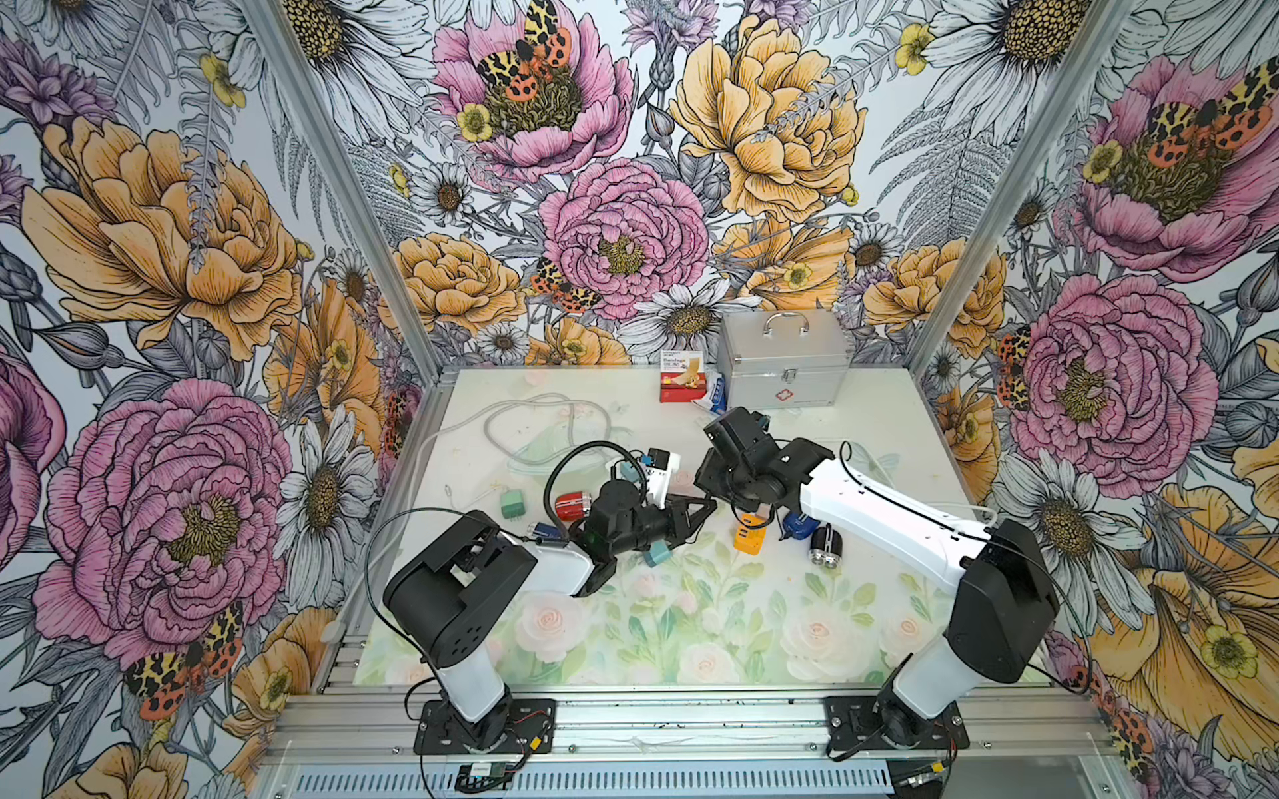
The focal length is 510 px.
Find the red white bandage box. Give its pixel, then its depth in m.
(683, 376), 1.175 m
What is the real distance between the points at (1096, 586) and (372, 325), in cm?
134.4
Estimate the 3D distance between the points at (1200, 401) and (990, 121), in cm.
53.8
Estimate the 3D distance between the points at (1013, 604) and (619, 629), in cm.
58.4
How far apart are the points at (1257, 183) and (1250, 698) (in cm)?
58.3
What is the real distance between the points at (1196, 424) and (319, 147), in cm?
132.4
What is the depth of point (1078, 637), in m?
0.81
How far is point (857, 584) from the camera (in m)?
0.89
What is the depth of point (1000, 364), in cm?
97.6
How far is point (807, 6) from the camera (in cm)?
73.6
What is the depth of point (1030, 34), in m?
0.76
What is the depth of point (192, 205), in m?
0.62
